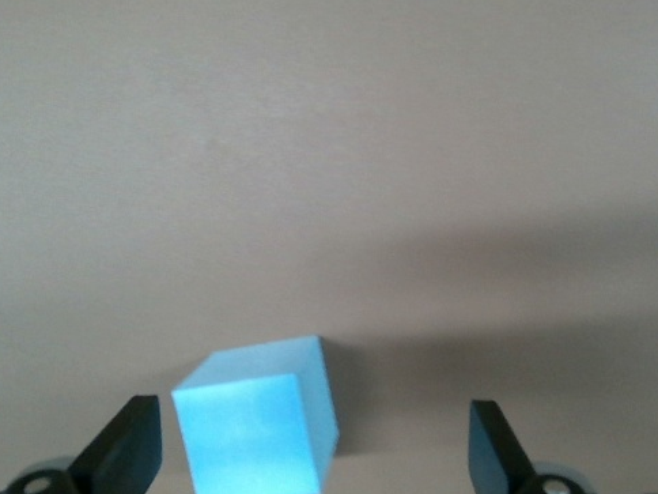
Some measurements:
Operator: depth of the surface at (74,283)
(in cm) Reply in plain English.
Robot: Depth: 31.0 centimetres.
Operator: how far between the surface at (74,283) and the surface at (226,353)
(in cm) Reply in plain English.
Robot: The distance is about 9.9 centimetres.
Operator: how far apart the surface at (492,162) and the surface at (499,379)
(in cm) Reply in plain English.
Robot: Estimated: 11.8 centimetres.
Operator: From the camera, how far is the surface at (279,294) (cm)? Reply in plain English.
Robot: It's roughly 29.6 centimetres from the lens.
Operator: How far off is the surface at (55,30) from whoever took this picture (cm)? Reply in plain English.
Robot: 29.3 centimetres from the camera.
